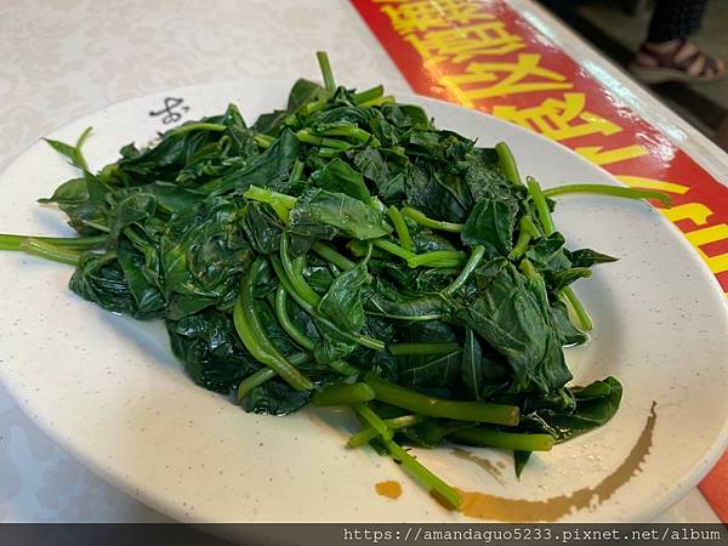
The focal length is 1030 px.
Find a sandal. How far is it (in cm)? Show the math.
Position in the image: (676, 64)
Opposite edges: (630, 63), (724, 67)
Size in the image = sqrt((724 - 630)^2 + (67 - 63)^2) = 94 px
Real size ≈ 22.0 cm
Depth = focal length * real size / size in the image = 1030 * 22.0 / 94 = 241.1 cm
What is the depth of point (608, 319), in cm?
103.8
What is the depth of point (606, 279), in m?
1.07
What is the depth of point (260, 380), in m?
0.93
